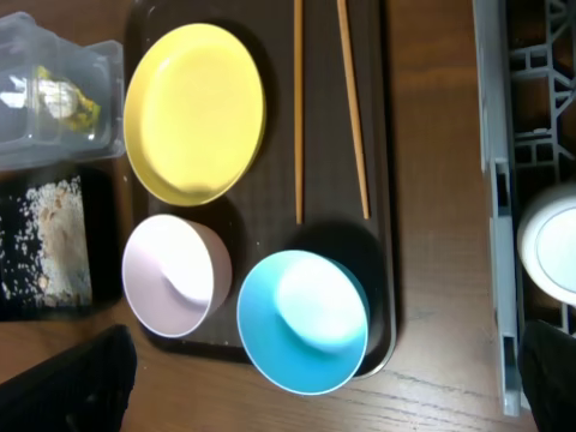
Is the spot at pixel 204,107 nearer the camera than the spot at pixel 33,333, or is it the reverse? the spot at pixel 204,107
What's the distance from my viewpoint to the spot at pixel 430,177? 31.0cm
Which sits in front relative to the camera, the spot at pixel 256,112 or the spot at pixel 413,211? the spot at pixel 413,211
